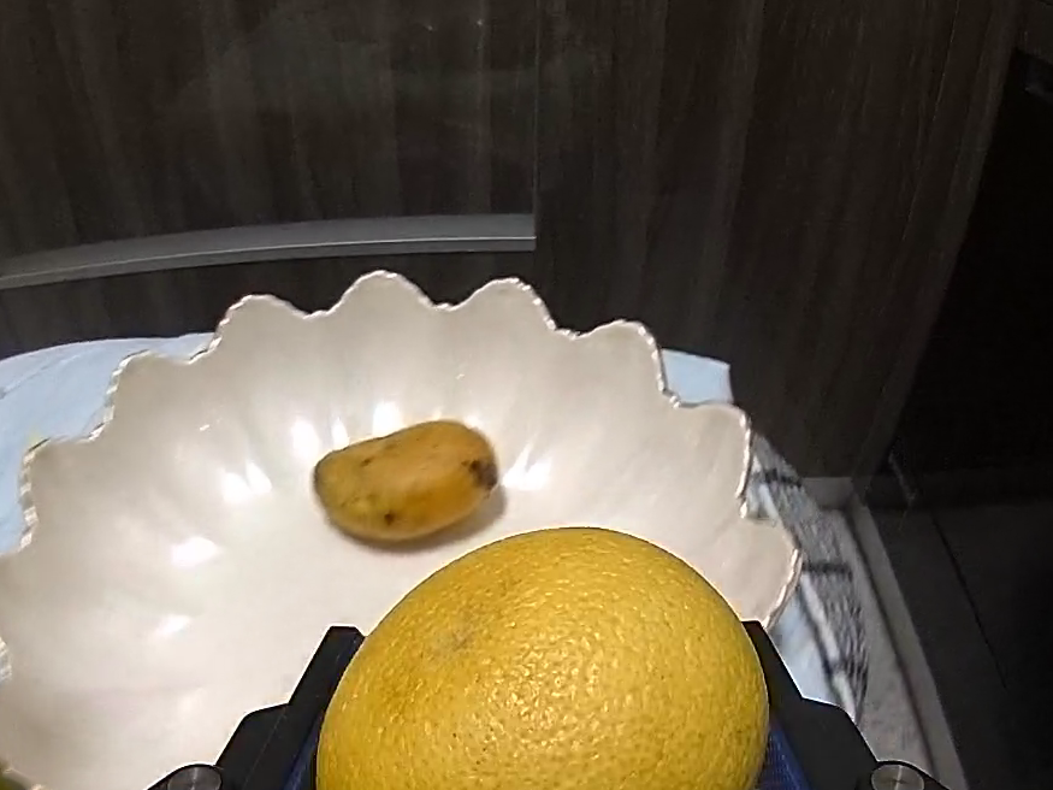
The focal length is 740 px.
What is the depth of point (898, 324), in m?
0.716
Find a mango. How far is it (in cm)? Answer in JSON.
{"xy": [403, 485], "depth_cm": 27.9}
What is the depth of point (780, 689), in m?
0.096
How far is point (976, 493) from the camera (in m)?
0.609
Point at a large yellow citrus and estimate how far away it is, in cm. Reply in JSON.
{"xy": [546, 747], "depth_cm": 7.2}
